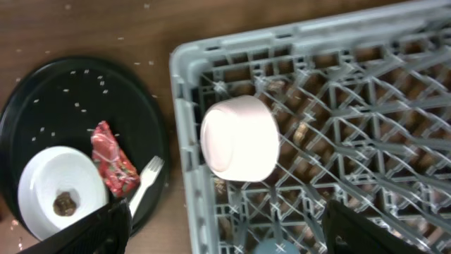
width across the red wrapper (mm)	52
estimated 3D distance, the red wrapper near (x=116, y=169) to the fork near (x=152, y=168) (mm)	67
the red wrapper longest dimension (mm)	125
